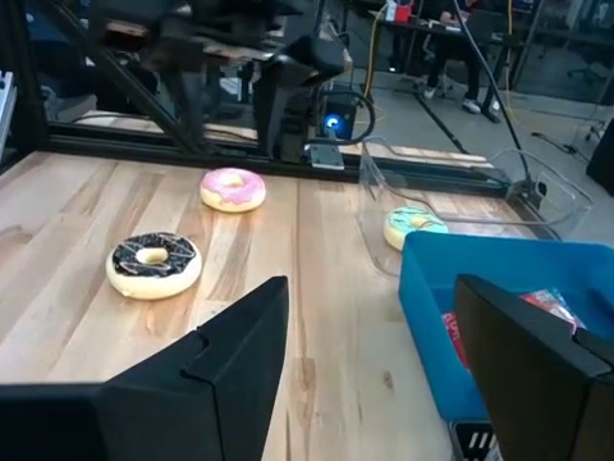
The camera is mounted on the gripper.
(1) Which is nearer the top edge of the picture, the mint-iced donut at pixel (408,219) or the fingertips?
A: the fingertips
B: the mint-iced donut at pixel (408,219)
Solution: B
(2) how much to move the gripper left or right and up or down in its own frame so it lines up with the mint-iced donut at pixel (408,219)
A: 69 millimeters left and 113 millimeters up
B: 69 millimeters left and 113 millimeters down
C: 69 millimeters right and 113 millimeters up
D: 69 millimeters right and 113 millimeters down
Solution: D
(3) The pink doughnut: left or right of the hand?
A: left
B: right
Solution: A
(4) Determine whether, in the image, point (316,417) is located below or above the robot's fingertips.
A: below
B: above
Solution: A
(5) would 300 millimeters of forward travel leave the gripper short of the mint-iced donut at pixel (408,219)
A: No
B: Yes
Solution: B
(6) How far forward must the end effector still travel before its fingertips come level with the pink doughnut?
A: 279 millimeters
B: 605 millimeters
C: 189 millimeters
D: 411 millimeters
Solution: D
